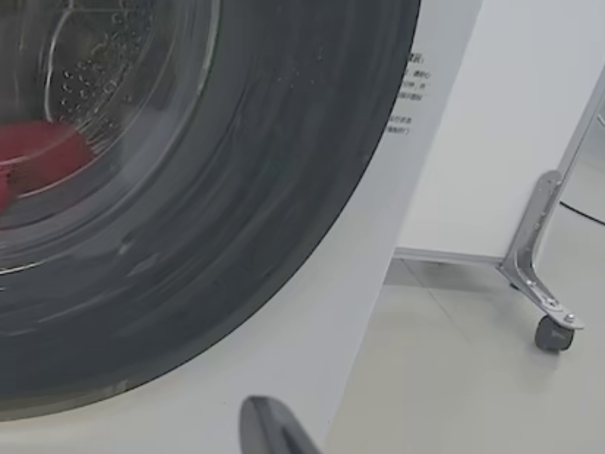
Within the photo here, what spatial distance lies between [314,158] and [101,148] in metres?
0.138

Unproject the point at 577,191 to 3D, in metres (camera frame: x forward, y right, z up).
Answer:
(2.123, 0.696, 0.077)

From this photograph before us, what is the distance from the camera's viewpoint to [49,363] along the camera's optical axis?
41.0cm

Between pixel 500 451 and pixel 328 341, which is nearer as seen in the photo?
pixel 328 341

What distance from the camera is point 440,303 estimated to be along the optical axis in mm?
1311

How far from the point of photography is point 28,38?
1.443 feet

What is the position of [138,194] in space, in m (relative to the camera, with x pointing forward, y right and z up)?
(0.434, -0.097, 0.021)

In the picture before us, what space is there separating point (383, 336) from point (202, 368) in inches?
26.96

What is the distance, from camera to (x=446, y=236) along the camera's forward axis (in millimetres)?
1292

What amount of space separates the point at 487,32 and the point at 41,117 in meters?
0.810

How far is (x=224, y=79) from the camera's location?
40.9 centimetres

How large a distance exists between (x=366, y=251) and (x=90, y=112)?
19.9 cm

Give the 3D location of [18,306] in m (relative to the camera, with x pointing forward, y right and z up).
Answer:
(0.409, -0.168, -0.046)

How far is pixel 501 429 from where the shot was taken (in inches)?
39.23

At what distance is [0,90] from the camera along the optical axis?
0.453 metres

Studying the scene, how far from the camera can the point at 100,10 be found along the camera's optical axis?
430 millimetres

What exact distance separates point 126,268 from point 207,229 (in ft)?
0.177

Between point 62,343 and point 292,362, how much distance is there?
0.569ft

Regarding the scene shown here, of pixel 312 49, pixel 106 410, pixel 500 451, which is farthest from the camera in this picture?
pixel 500 451

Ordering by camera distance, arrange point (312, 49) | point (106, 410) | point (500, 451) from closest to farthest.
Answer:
point (312, 49) < point (106, 410) < point (500, 451)

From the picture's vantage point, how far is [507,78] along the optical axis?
117.9 cm

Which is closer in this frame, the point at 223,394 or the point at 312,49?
the point at 312,49

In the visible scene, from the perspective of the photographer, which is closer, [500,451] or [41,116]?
[41,116]
